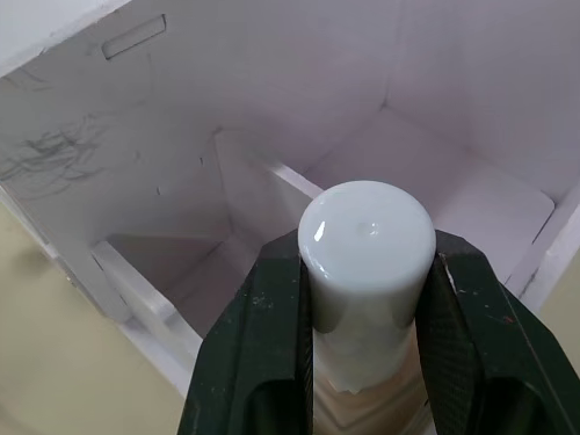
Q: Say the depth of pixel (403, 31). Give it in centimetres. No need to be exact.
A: 22
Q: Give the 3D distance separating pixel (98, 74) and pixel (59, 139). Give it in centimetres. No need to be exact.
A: 2
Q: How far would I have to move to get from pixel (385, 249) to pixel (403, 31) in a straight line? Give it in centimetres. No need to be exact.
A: 18
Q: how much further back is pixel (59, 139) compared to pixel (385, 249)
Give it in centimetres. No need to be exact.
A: 3
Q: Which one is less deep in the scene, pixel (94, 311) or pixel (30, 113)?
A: pixel (30, 113)
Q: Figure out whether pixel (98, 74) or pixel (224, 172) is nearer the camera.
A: pixel (98, 74)
